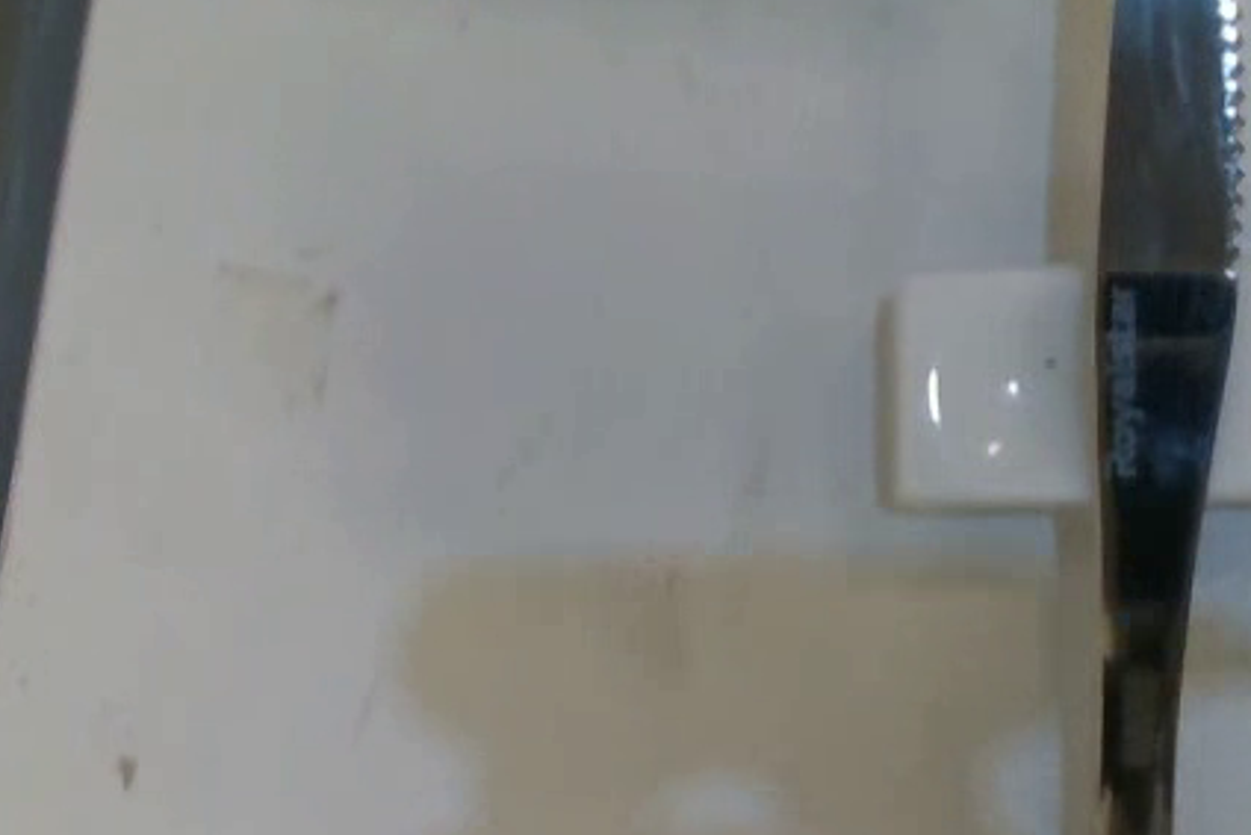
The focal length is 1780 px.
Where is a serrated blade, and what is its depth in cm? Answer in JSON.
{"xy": [1175, 75], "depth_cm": 23.8}
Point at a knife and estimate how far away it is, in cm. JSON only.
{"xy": [1169, 169], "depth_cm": 23.5}
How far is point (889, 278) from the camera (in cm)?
25.5
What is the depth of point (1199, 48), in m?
0.238
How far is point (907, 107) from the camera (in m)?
0.253
